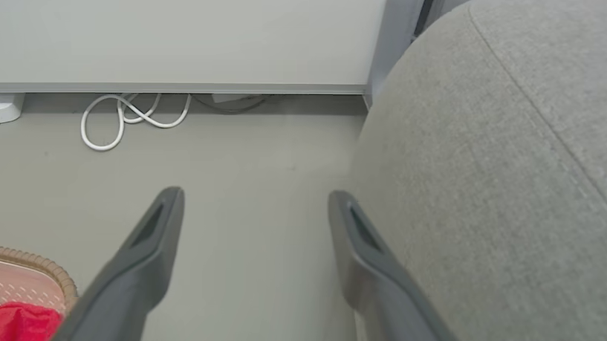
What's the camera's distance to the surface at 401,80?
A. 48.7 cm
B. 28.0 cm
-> B
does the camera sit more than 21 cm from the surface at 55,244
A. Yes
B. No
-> A
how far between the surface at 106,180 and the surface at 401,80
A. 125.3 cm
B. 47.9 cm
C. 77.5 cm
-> B
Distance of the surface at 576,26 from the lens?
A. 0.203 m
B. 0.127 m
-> A
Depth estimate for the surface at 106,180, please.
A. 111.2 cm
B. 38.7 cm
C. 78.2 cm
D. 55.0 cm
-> D
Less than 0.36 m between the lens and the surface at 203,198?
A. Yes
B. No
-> B
